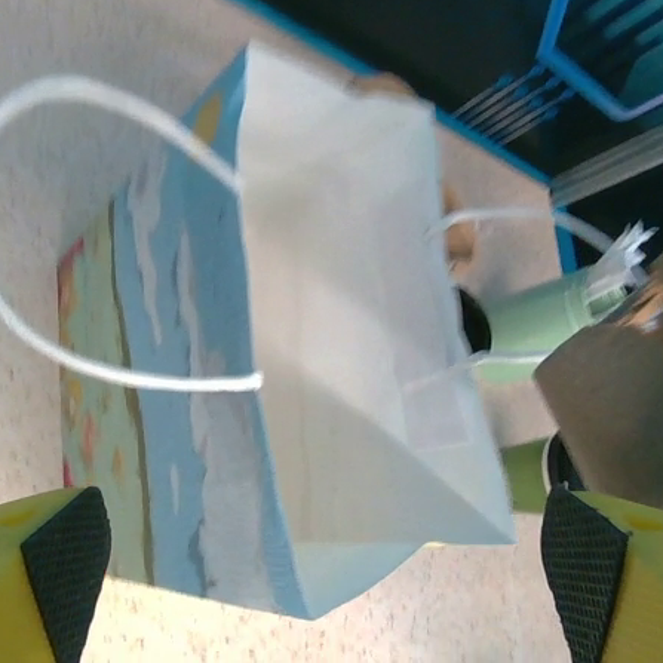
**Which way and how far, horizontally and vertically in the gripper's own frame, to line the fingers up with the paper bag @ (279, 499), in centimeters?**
left 1.4 and down 6.1

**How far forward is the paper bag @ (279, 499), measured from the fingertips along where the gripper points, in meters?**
0.064

